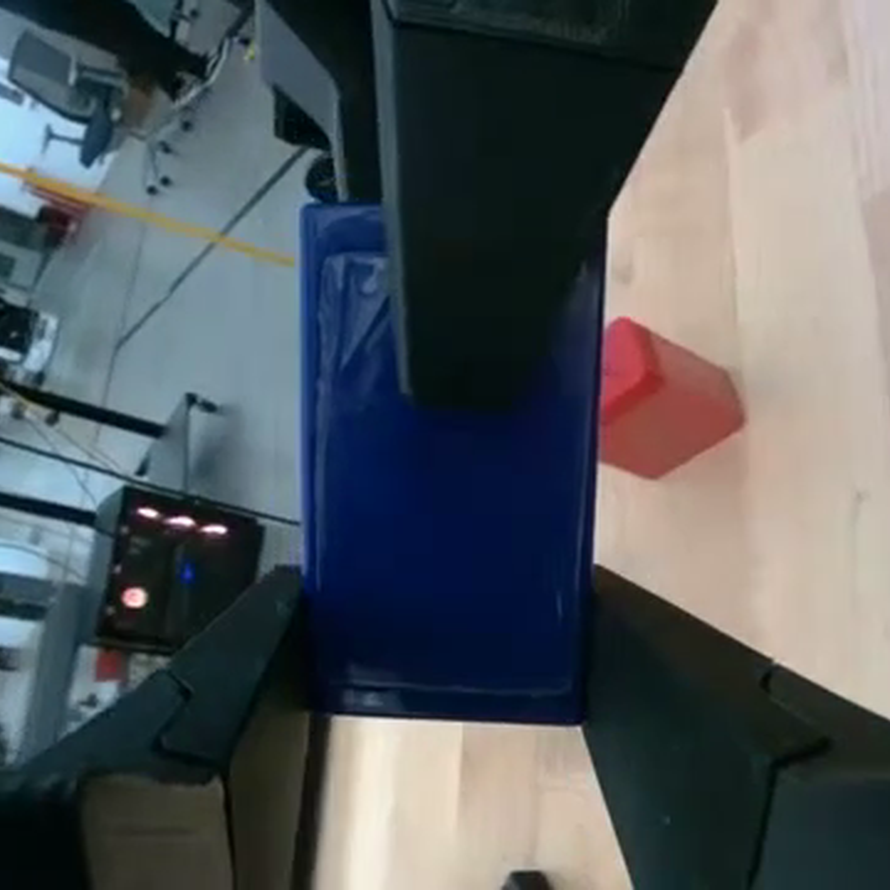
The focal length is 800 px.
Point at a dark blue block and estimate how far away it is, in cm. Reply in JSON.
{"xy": [448, 493], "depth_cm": 9.6}
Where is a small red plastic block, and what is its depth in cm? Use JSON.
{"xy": [668, 396], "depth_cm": 25.6}
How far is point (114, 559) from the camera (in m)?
2.256
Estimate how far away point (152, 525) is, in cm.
233.8
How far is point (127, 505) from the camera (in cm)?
232.1
